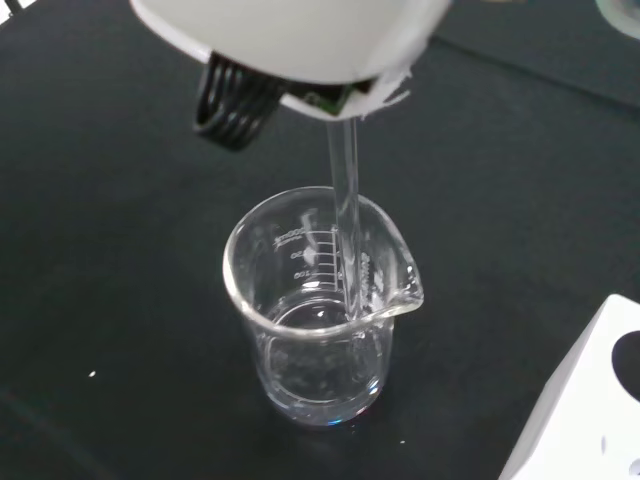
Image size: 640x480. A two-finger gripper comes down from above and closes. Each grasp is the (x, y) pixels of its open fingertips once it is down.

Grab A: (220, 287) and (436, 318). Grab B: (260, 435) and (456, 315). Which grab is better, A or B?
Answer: A

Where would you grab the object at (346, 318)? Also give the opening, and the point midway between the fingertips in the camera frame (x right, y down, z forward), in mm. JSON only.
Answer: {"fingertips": [[213, 305], [433, 284]], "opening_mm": 90, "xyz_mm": [0, 22, 249]}

